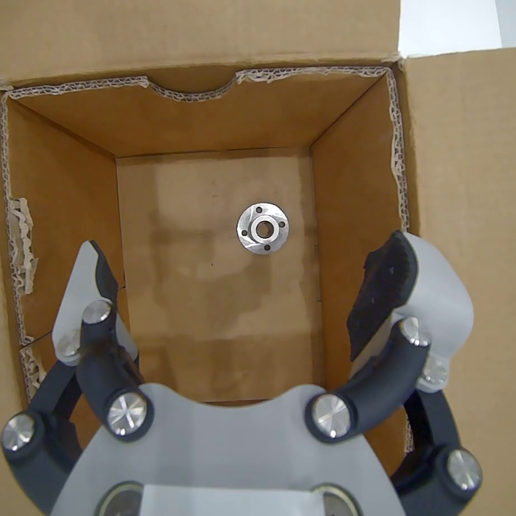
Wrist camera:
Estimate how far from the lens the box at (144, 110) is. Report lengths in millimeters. about 181mm
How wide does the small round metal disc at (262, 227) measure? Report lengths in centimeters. about 5.6cm
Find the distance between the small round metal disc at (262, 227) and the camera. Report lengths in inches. about 11.7in
